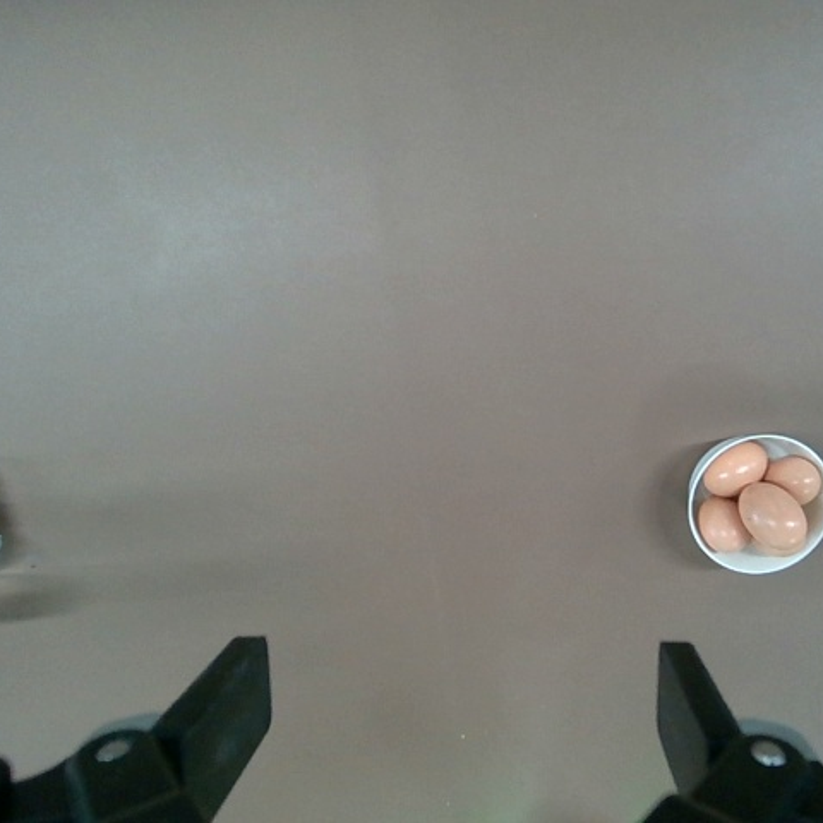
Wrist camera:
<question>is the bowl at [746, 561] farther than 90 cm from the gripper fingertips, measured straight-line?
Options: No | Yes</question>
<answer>No</answer>
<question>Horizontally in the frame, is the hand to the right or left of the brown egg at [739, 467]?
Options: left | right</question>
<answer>left</answer>
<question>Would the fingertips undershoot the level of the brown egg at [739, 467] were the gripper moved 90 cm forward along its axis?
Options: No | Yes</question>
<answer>No</answer>
